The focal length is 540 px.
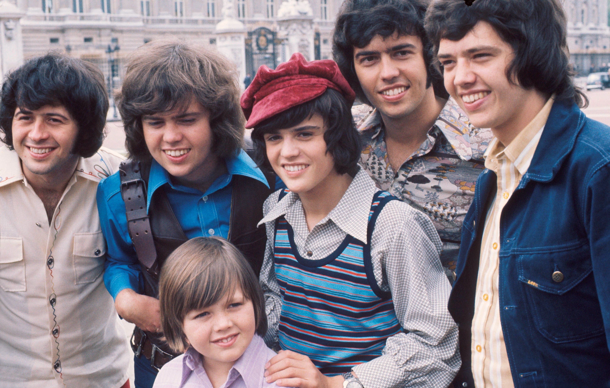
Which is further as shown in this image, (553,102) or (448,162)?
(448,162)

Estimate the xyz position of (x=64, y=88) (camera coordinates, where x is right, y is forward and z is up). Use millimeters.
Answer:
(-1223, 2729, 537)

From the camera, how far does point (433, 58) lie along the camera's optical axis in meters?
2.35

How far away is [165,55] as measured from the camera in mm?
2537

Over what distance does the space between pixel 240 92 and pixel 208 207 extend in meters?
0.65

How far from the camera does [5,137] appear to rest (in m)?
2.94

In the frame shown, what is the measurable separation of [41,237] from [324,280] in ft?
5.30

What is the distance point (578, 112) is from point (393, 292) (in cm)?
88

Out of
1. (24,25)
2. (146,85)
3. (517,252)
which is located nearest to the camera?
(517,252)

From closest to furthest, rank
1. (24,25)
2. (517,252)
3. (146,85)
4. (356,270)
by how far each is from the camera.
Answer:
(517,252)
(356,270)
(146,85)
(24,25)

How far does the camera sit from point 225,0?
2875 cm

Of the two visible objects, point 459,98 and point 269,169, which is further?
point 269,169

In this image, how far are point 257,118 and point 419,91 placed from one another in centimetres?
89

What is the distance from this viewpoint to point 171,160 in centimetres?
241

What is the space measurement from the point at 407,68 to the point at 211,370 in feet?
5.21

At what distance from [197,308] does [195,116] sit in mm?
951

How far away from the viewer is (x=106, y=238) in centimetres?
271

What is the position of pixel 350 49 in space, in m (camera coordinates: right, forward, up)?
(0.23, 2.70, 0.73)

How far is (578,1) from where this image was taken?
54.8 meters

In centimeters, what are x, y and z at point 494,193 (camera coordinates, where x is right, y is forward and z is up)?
(71, 203, 0)

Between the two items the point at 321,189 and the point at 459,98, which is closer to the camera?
the point at 459,98

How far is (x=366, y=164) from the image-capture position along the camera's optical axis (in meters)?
2.79

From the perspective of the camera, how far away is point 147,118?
8.08ft
